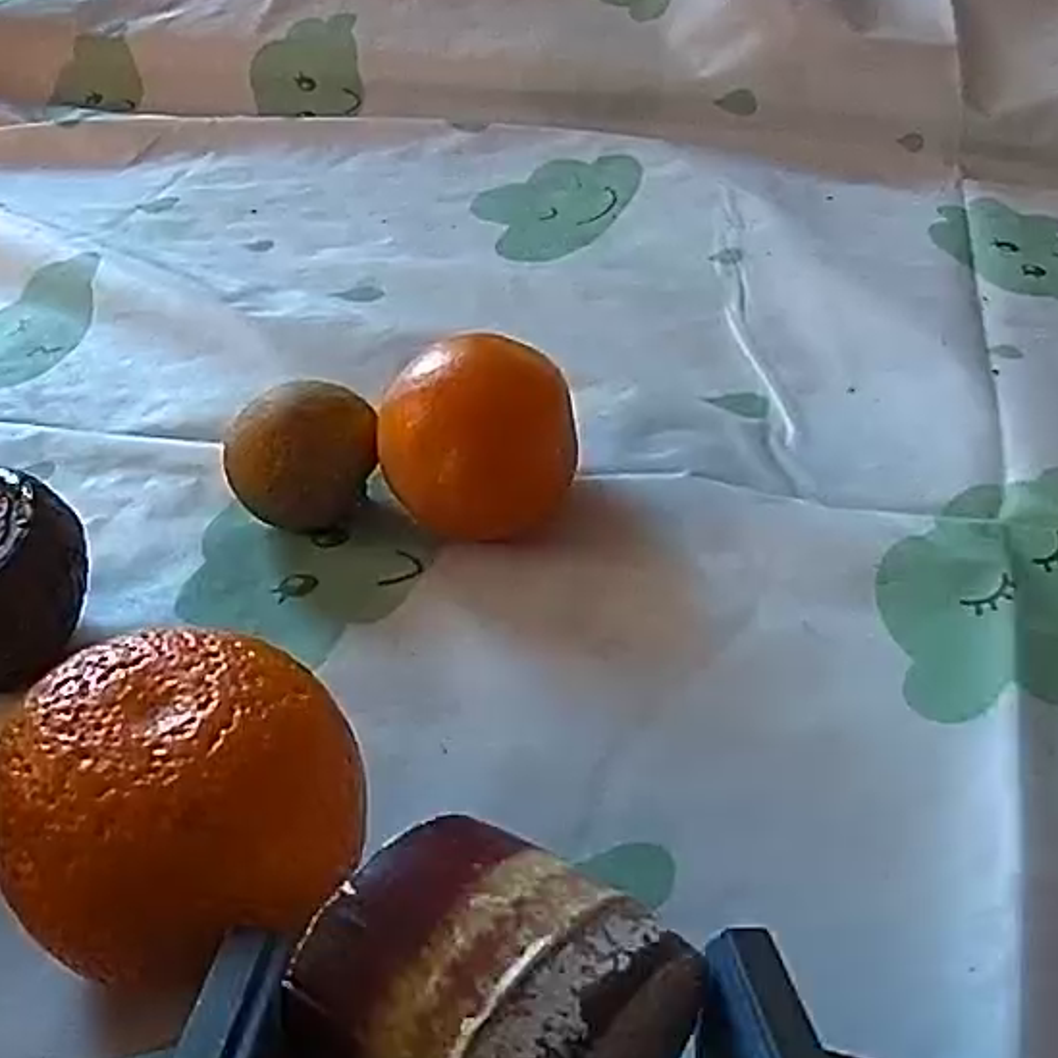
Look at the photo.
What's the small brown fruit located at (297, 449)'s width? Tell me briefly.
=> Approximately 2.7cm.
